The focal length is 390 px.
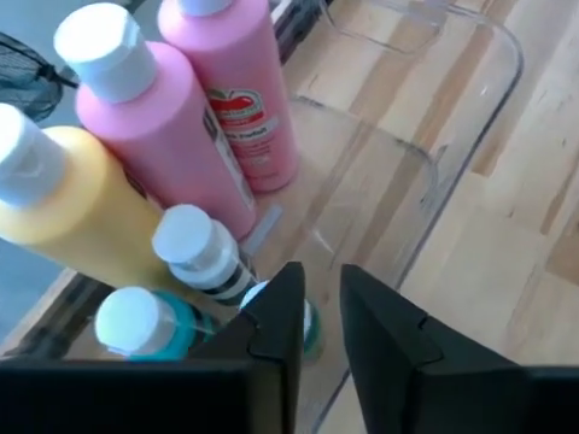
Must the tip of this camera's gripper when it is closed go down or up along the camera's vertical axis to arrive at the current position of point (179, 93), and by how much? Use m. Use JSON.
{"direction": "up", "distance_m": 0.069}

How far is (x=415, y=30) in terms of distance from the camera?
33.2cm

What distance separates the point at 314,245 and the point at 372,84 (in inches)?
5.64

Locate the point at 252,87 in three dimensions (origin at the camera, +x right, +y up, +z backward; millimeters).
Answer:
(-18, 62, -186)

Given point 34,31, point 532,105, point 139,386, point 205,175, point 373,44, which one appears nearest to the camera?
point 139,386

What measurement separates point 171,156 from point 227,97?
43mm

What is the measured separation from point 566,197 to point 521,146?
1.79 inches

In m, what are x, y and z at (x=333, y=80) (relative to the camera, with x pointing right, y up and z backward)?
(0.036, 0.113, -0.322)

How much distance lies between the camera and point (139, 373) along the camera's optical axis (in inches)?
1.34

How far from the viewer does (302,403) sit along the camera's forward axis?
0.230 meters

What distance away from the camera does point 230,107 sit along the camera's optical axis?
19.5 centimetres

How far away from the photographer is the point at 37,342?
0.830 ft

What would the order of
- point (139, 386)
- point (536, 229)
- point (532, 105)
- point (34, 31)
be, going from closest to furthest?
point (139, 386) → point (536, 229) → point (532, 105) → point (34, 31)

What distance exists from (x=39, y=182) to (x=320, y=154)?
0.658 ft

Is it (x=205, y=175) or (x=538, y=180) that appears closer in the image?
(x=205, y=175)

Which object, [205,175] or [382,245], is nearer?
[205,175]

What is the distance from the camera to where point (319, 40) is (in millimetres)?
341

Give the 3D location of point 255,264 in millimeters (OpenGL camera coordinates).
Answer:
(-24, -33, -268)

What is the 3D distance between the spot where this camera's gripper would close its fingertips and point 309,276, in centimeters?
15.2

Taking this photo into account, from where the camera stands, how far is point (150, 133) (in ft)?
0.491

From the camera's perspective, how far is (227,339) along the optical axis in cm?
6.5

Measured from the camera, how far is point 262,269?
26.7cm

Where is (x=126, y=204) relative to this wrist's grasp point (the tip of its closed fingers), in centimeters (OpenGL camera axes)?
(-7.7, 2.5, -5.0)

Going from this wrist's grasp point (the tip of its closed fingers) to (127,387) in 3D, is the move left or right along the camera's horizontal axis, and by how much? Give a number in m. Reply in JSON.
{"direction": "left", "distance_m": 0.024}

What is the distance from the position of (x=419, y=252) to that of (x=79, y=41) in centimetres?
21.7

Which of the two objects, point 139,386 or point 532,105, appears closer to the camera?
point 139,386

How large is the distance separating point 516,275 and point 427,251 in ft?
0.181
